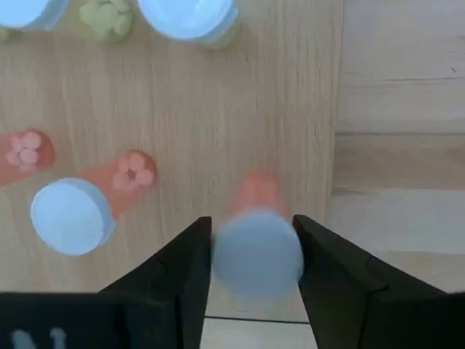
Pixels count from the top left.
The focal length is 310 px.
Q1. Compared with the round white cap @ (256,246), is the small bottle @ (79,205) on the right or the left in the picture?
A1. left

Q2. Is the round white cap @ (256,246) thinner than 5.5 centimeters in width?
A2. Yes.

